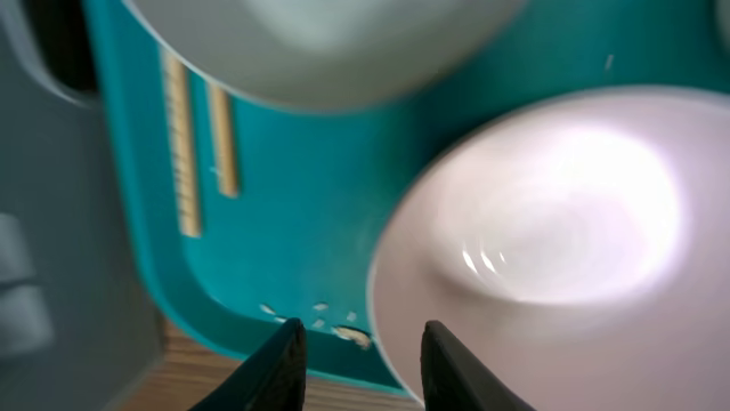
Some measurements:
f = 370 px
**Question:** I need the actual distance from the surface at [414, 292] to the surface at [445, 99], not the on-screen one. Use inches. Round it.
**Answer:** 3 in.

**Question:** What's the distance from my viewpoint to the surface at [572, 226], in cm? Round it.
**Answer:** 14 cm.

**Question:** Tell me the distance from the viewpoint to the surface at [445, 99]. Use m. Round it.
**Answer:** 0.13 m.

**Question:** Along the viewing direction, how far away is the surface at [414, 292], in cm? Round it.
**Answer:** 14 cm.

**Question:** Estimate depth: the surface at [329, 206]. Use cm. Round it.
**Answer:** 16 cm.

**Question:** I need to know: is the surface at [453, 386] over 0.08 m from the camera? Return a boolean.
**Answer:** False

